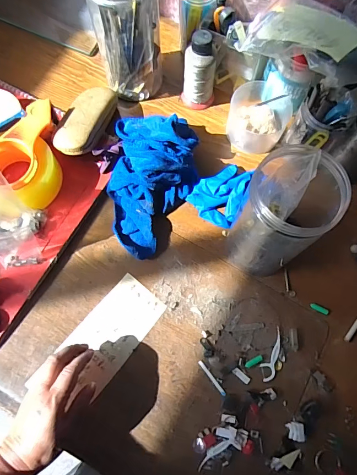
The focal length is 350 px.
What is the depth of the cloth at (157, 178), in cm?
52.0
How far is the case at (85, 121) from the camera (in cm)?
54.9
